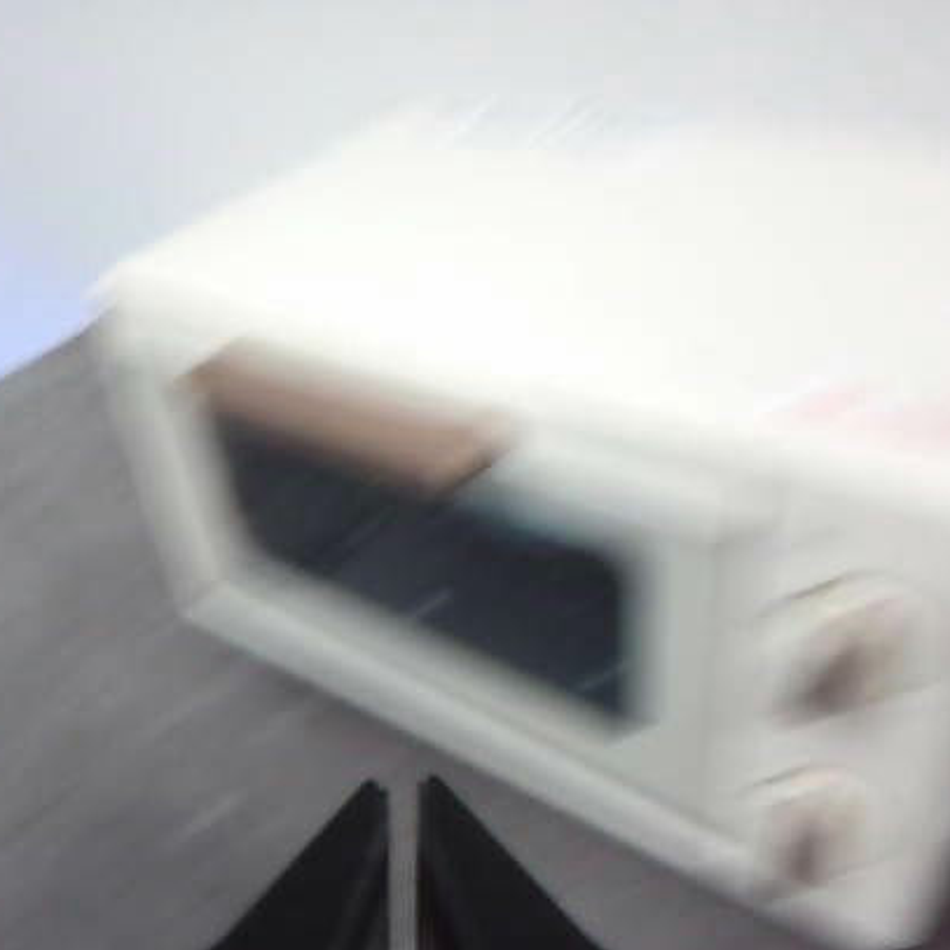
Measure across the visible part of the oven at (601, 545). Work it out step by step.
True span ~ 28.6 cm
Opposite edges: (587, 823), (624, 134)
Apparent span = sqrt((624 - 587)**2 + (823 - 134)**2) = 690 px
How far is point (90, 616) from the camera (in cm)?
60.0
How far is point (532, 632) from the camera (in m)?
0.37
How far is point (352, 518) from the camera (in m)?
0.40
